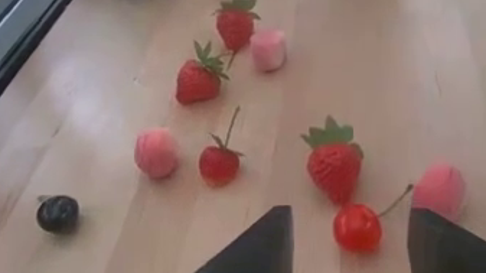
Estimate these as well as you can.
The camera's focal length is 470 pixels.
Operator: Would pushing the red cherry-like fruit at (218, 159) toward the strawberry at (333, 162) send it rightward in this image?
Robot: yes
Operator: Suppose the image is rotated 180 degrees. Which of the strawberry at (333, 162) or the small red round fruit at (356, 223) would end up nearer the bottom edge?
Robot: the strawberry
Operator: If the strawberry at (333, 162) and the red cherry-like fruit at (218, 159) exchange spots in this image, where does the red cherry-like fruit at (218, 159) sit relative to the strawberry at (333, 162), right or left?
Robot: right
